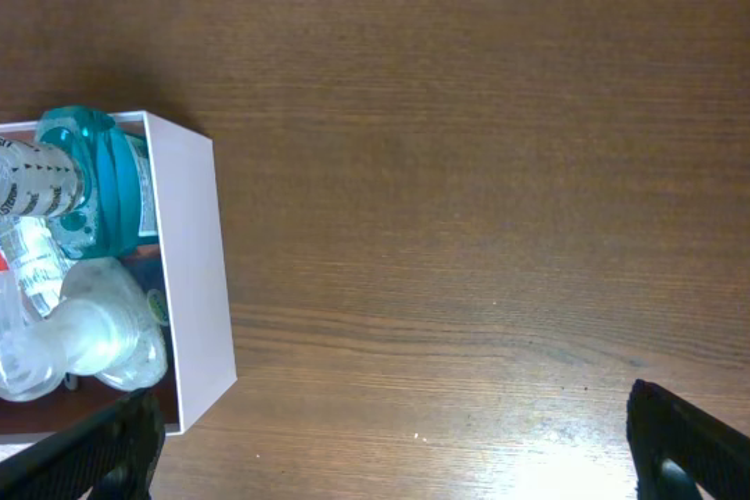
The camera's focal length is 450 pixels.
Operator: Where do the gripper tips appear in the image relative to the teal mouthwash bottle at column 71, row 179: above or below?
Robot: Below.
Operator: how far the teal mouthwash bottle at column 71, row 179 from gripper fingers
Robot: Approximately 18.3 centimeters.
